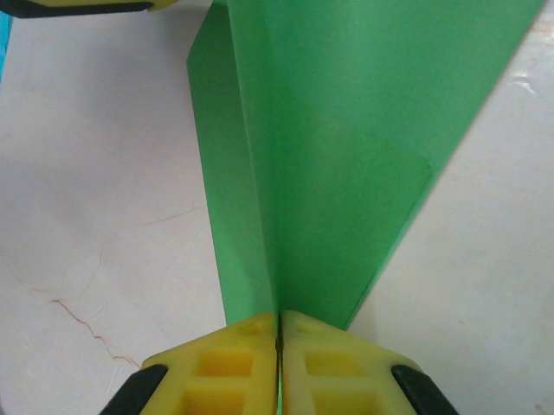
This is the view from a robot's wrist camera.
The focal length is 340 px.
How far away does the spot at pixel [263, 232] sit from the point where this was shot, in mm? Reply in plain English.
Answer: Measured from the camera, the spot at pixel [263, 232] is 106 mm away.
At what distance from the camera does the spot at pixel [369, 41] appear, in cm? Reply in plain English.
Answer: The distance from the camera to the spot at pixel [369, 41] is 9.2 cm.
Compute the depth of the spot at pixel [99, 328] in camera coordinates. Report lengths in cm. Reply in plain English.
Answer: Looking through the camera, the spot at pixel [99, 328] is about 13.7 cm away.
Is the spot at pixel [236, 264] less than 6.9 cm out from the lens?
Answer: No.
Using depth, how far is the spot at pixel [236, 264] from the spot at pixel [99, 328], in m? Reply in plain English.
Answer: Measured point to point, the spot at pixel [236, 264] and the spot at pixel [99, 328] are 0.072 m apart.
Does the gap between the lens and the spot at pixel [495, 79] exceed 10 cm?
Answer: No.
